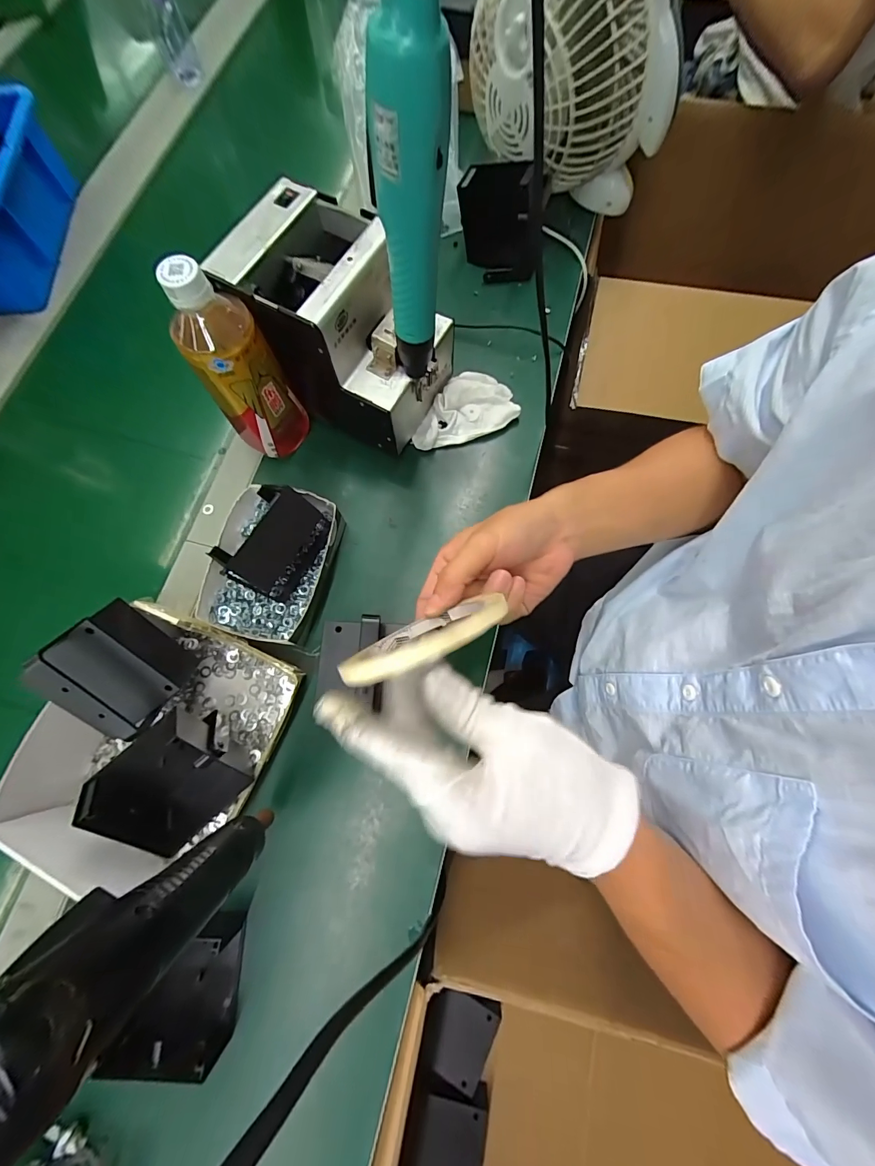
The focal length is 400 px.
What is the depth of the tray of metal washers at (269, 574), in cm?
39.9
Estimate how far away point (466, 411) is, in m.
0.44
